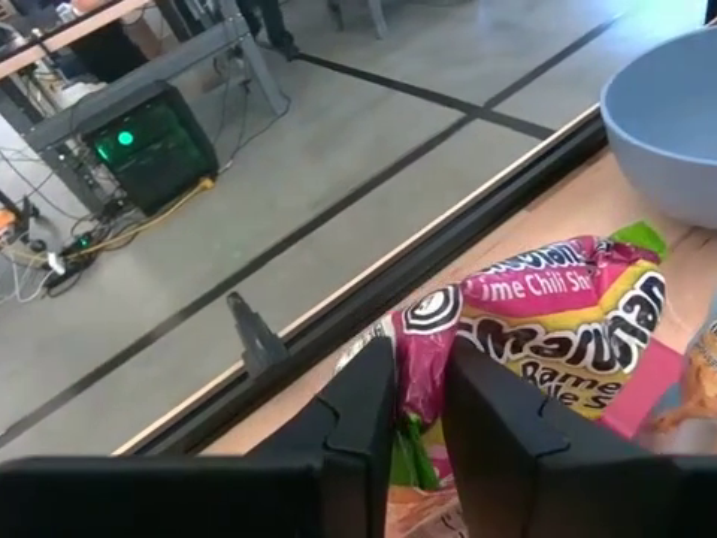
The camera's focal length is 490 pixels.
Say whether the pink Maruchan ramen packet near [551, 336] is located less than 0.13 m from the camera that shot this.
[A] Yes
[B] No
A
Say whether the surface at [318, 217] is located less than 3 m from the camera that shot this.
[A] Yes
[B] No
A
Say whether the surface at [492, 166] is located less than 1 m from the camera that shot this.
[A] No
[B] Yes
A
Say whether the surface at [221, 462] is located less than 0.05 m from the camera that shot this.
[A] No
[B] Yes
B
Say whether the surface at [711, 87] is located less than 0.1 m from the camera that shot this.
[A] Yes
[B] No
B
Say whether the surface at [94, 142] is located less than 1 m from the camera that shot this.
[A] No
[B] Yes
A
